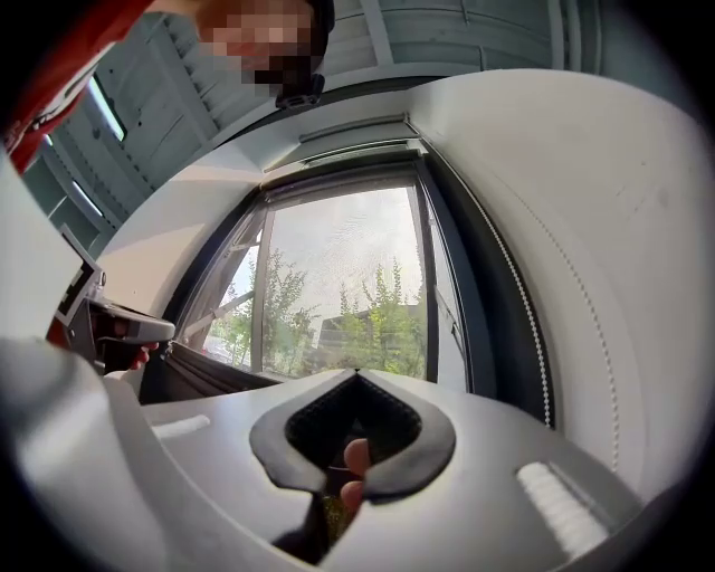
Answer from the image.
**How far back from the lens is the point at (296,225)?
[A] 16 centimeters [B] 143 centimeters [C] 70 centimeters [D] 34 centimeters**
[C]

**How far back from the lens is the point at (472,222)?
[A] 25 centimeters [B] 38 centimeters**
[A]

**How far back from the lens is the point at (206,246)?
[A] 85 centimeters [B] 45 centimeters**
[B]

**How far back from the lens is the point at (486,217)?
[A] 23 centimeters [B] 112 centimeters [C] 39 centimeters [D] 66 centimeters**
[A]

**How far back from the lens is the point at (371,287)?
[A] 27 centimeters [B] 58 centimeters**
[B]

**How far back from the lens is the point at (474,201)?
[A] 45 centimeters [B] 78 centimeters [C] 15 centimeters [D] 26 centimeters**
[D]

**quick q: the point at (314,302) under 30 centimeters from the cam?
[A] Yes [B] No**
[B]

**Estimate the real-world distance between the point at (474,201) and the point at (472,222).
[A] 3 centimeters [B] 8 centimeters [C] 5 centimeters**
[C]

